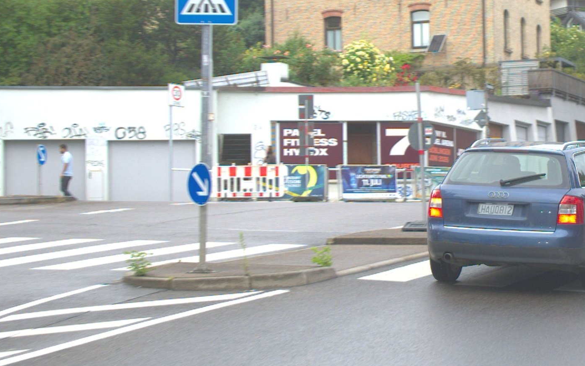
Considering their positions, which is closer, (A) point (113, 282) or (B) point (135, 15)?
(A) point (113, 282)

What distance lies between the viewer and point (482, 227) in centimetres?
1321

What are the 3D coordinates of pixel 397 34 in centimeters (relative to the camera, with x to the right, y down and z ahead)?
(516, -723, 7024)

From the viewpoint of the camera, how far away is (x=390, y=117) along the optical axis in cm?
4388

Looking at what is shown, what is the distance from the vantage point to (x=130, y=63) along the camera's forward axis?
152 feet

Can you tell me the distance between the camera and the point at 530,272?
1309cm

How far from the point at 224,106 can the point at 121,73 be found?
6.00 metres

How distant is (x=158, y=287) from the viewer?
1371cm

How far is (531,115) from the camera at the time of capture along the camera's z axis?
54.0 meters

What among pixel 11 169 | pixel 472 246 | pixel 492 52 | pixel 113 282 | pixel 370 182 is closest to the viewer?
pixel 472 246

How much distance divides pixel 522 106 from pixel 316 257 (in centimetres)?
3721

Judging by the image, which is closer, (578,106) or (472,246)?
(472,246)

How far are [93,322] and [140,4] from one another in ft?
121

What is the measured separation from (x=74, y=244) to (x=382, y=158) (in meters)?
26.5

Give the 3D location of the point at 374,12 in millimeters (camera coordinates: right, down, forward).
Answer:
(4058, -8368, 70772)

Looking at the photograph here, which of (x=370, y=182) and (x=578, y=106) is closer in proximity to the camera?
(x=370, y=182)

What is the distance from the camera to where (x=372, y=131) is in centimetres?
4500

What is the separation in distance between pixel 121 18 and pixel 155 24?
1663mm

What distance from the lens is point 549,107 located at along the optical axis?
5634 cm

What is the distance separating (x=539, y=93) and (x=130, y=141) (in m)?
22.7

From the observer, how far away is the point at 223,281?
1350cm

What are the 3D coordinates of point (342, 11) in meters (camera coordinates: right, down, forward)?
(2.51, -8.50, 71.51)

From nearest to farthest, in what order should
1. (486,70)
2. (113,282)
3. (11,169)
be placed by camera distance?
(113,282)
(11,169)
(486,70)
